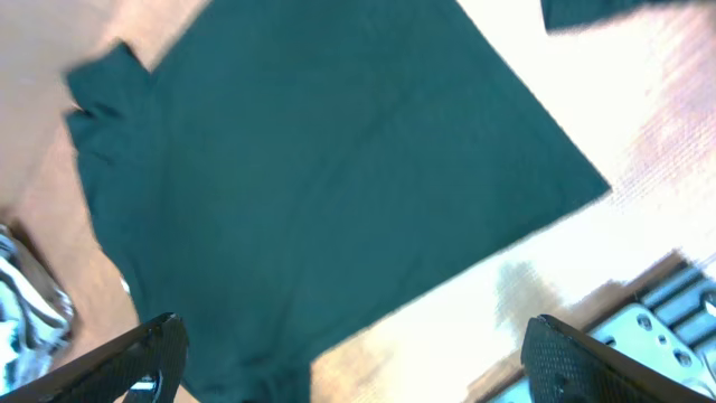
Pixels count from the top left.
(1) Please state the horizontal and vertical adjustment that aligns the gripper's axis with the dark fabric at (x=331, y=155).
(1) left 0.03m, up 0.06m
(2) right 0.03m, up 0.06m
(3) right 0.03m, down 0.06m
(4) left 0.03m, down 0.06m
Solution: (4)
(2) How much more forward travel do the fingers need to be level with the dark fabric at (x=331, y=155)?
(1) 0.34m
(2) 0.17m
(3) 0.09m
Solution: (1)
